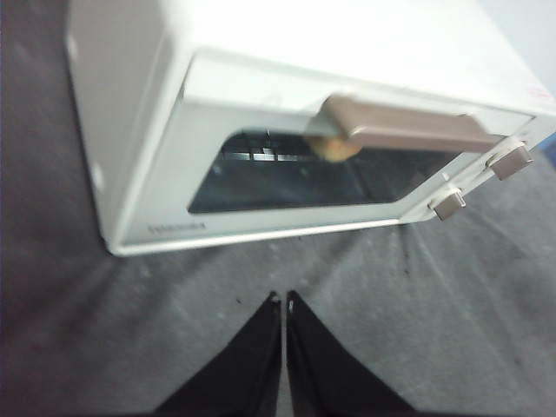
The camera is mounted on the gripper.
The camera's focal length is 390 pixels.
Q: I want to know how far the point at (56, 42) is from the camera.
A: Approx. 38.6 centimetres
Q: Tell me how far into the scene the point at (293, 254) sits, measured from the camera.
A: Approx. 38.7 centimetres
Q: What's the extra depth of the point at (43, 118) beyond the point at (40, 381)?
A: Approx. 9.7 centimetres
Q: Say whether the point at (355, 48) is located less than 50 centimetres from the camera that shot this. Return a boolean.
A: True
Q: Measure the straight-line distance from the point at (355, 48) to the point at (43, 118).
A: Approx. 27.3 centimetres
